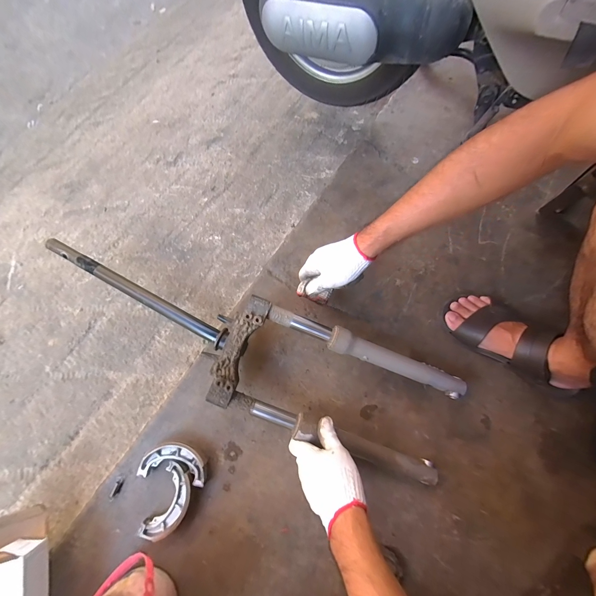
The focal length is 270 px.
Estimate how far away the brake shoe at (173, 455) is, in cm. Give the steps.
Opposite edges: (140, 462), (206, 475)
Actual span across the line of sight ~ 11.1 cm
Apparent span = sqrt((206 - 140)**2 + (475 - 462)**2) = 67 px
Depth = focal length * actual span / apparent span = 270 * 11.1 / 67 = 44.7 cm
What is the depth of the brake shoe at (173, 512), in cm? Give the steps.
Opposite edges: (180, 465), (147, 540)
Actual span across the line of sight ~ 12.9 cm
Apparent span = sqrt((180 - 147)**2 + (540 - 465)**2) = 82 px
Depth = focal length * actual span / apparent span = 270 * 12.9 / 82 = 42.5 cm
